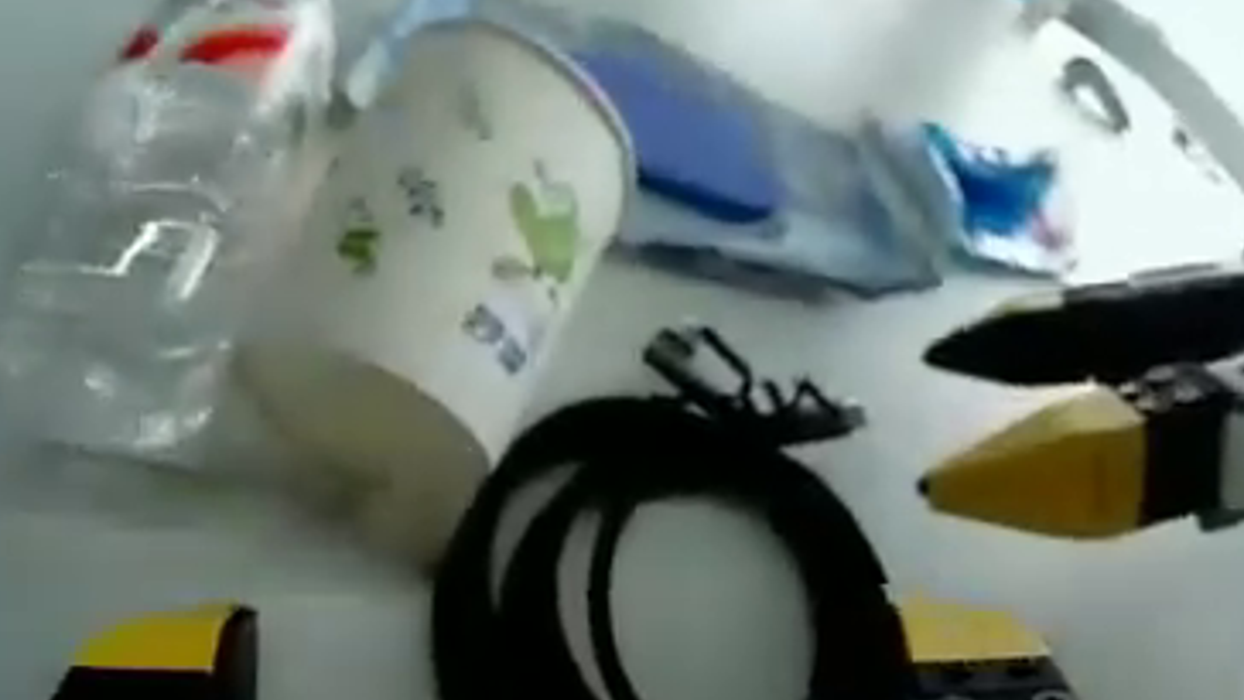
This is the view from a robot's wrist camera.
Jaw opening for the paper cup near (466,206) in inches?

2.0

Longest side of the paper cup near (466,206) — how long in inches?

3.8

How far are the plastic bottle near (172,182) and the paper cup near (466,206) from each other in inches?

2.3

